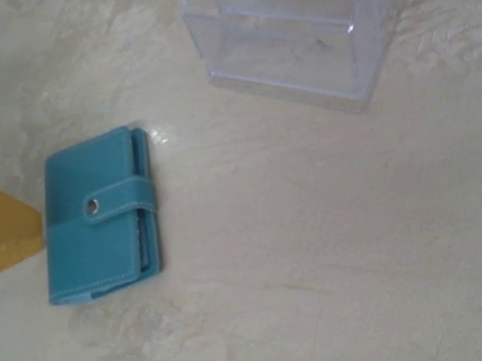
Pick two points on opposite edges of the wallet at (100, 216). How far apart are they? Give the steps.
Physical span ≈ 10.4 cm
Endpoints: (94, 137), (106, 294)
Apparent span = √((106 - 94)² + (294 - 137)²) = 157 px
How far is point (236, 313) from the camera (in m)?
0.25
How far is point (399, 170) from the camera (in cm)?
22.6
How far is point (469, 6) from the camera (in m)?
0.23
